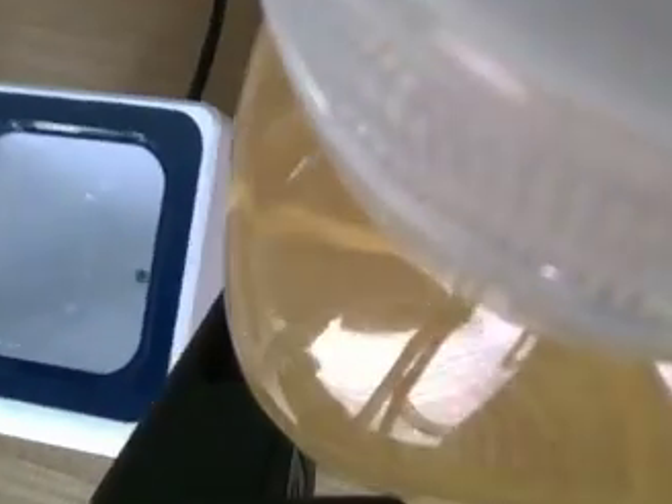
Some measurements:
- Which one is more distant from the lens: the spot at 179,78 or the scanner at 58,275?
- the spot at 179,78
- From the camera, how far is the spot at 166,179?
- about 19.5 cm
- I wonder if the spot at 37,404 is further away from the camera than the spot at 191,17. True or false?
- false
